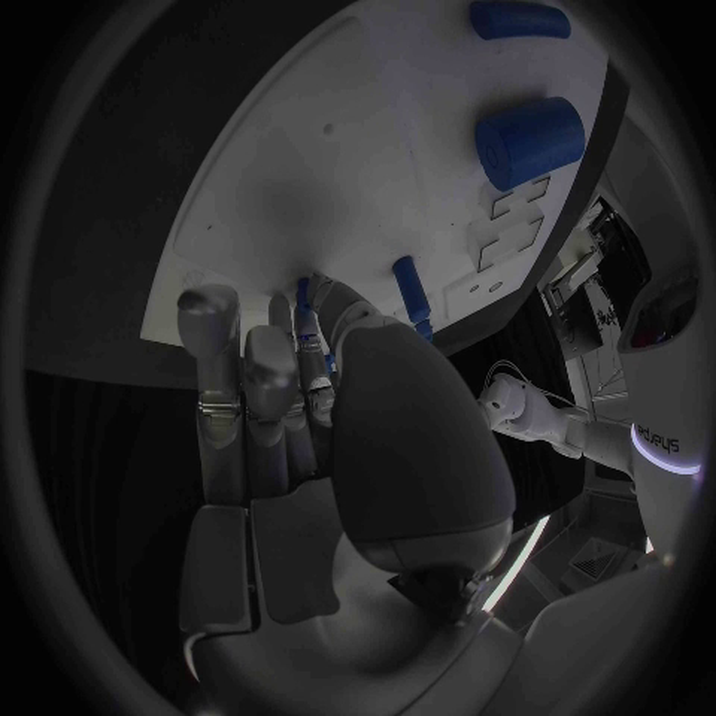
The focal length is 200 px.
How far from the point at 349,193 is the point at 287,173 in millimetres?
31

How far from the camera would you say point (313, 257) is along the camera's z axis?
114 millimetres

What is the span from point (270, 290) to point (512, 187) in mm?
148

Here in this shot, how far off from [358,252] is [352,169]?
0.051 meters

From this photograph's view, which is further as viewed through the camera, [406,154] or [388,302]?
[388,302]

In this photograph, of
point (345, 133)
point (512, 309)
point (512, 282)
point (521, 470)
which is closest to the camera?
point (345, 133)

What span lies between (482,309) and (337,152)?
1.241 ft

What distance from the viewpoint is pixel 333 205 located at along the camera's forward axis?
8.9 centimetres

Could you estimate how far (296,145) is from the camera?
59 mm

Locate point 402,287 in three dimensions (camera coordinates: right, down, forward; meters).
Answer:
(0.034, -0.039, 0.135)

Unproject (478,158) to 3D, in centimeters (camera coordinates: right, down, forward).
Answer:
(7.2, -9.1, 8.0)

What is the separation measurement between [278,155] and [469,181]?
11.0cm

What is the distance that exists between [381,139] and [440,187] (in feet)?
0.160

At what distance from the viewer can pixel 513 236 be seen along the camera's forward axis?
0.419ft

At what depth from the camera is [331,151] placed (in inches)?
2.60

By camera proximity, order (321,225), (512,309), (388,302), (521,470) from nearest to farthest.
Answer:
(321,225) → (388,302) → (512,309) → (521,470)

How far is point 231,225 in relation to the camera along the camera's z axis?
2.97 inches

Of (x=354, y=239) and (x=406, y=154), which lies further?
(x=354, y=239)

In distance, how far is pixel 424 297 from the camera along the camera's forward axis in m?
0.129

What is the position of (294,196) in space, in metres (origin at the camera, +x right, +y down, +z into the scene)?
(-0.026, -0.058, 0.077)

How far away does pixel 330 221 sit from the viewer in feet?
0.316

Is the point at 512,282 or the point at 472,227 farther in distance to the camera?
the point at 512,282

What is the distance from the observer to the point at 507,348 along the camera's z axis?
113.1 cm
